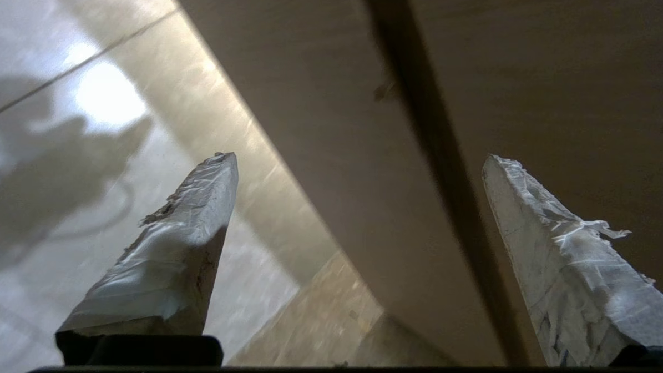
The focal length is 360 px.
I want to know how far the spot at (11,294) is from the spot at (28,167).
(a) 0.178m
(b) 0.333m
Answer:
a
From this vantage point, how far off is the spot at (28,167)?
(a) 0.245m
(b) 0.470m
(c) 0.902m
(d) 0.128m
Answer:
b
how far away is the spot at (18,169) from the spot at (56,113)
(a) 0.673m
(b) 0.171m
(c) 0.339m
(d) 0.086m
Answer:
d
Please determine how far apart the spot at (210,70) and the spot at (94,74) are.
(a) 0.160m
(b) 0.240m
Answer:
a
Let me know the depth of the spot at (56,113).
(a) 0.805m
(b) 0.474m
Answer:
b
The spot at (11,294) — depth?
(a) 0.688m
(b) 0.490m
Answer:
b
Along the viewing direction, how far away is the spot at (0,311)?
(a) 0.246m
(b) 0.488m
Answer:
b
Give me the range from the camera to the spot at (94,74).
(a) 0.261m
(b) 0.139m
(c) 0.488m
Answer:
c
